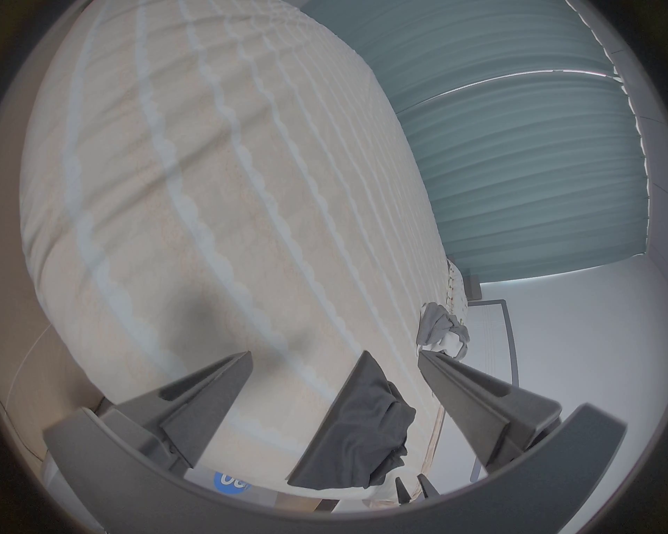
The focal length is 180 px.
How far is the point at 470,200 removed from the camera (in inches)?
48.03

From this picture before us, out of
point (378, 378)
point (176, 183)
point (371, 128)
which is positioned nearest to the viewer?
point (176, 183)

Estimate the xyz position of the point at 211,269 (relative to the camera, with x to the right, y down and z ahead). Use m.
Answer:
(-0.095, 0.002, 0.124)

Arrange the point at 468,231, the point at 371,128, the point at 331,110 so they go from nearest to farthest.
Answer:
the point at 331,110
the point at 371,128
the point at 468,231

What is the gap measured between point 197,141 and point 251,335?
17.8 cm

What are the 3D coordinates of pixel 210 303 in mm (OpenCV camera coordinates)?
(-93, 28, 120)

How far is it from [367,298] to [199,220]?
0.252 meters

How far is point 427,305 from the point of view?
0.562 meters

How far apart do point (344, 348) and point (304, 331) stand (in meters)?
0.078

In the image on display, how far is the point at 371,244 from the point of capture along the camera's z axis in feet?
1.080

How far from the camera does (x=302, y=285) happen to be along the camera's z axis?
19.4 centimetres

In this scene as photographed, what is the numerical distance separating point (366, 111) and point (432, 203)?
1199 millimetres

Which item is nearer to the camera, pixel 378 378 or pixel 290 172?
pixel 290 172

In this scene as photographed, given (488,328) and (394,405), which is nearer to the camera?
(394,405)

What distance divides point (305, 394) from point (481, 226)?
1.764m

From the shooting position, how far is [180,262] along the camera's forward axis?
0.106 metres

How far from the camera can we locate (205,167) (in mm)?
123

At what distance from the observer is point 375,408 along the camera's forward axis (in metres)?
0.244

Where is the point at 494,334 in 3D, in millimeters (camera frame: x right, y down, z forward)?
(1146, 482, 992)

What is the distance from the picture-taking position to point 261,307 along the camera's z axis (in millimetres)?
154

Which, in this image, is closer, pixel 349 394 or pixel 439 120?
pixel 349 394

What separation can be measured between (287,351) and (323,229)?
0.151 metres

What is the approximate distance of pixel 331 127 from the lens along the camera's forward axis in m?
0.285
